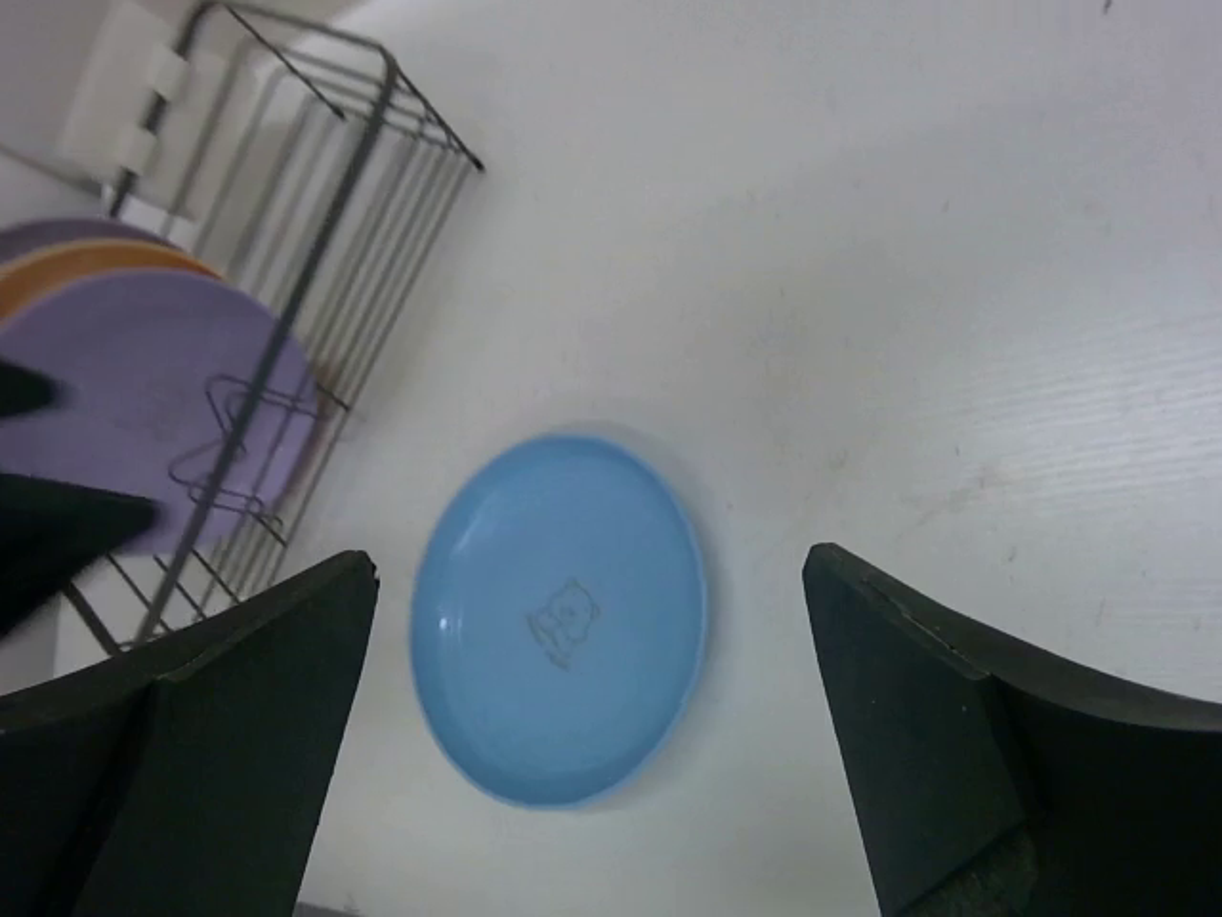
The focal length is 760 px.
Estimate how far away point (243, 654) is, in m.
0.10
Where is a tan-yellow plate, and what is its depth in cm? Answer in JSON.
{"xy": [48, 268], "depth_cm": 44.6}
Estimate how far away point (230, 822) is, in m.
0.09
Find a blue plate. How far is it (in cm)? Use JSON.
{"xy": [558, 606], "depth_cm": 42.1}
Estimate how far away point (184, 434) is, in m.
0.48
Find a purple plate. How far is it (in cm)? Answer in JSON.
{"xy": [149, 352], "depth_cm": 45.2}
